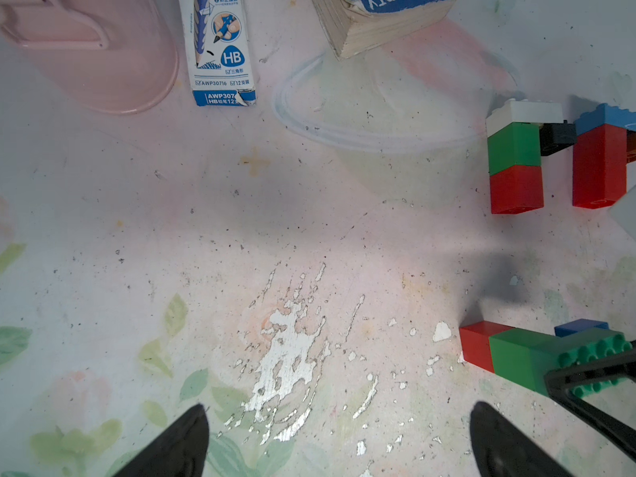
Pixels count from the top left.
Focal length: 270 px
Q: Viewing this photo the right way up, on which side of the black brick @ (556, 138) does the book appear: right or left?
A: left
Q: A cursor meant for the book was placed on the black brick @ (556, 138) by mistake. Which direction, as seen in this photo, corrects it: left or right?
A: left
